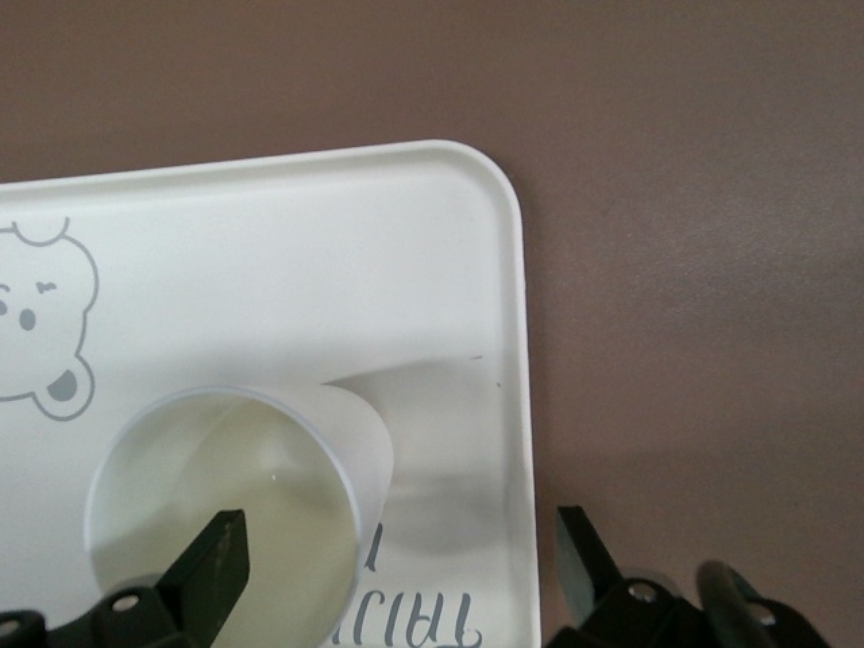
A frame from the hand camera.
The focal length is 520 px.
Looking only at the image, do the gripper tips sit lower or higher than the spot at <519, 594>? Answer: In the image, the gripper tips appear higher than the spot at <519, 594>.
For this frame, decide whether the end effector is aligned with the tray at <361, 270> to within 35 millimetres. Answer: No
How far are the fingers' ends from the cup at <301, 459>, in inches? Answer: Measured at the fingertips, my distance to the cup at <301, 459> is 2.6 inches.
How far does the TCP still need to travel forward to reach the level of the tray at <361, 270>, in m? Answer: To be level with the tray at <361, 270>, the gripper must still advance 0.056 metres.
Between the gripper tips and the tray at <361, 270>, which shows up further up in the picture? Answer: In the picture, the tray at <361, 270> appears further up.
